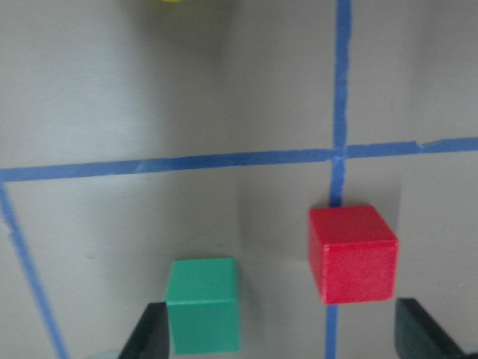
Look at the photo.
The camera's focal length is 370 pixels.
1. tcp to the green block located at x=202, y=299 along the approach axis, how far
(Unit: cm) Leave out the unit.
8.6
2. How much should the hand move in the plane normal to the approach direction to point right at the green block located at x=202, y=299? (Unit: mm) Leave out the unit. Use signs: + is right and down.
[-45, 35]
